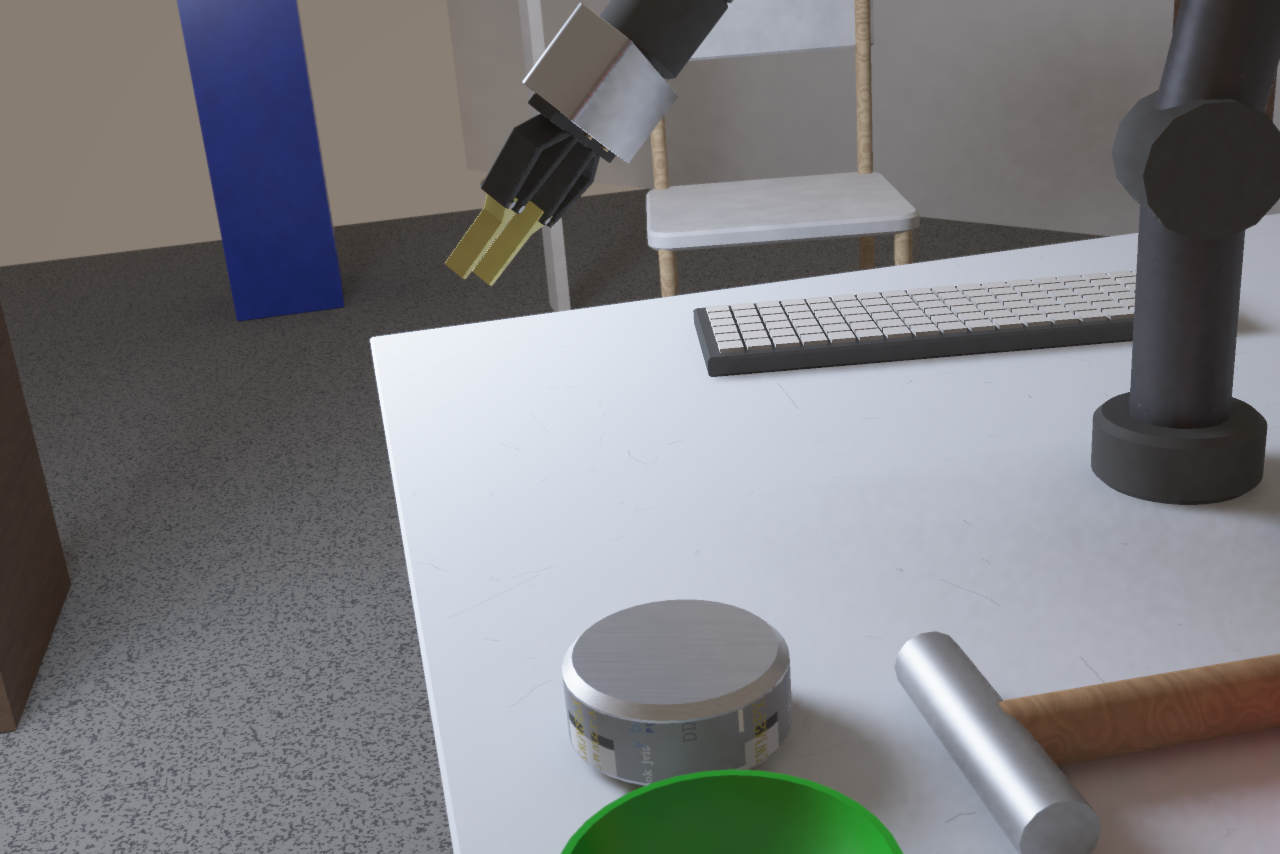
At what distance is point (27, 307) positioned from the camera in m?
4.014

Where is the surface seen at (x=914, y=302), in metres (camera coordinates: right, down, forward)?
(0.200, -0.091, 0.976)

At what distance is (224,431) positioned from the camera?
280.9 centimetres

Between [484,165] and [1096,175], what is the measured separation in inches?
109.52

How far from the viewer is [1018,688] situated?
0.519 m

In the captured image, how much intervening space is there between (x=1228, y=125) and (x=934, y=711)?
0.309m

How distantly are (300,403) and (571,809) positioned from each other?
2587 millimetres

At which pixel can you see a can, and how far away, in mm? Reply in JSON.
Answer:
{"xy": [677, 691], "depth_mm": 471}

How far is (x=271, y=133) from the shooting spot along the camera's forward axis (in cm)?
351.9

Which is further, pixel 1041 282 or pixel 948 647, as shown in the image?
pixel 1041 282

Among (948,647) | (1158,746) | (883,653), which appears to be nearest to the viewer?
(1158,746)

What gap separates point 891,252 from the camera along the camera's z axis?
3.822 metres

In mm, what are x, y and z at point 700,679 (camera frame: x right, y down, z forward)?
(22, 90, 477)

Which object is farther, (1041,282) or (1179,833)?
(1041,282)

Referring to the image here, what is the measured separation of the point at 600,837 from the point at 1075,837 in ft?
0.484

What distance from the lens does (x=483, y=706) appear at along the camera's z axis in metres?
0.537

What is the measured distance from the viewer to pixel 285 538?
2266mm

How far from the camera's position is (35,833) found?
5.046 ft
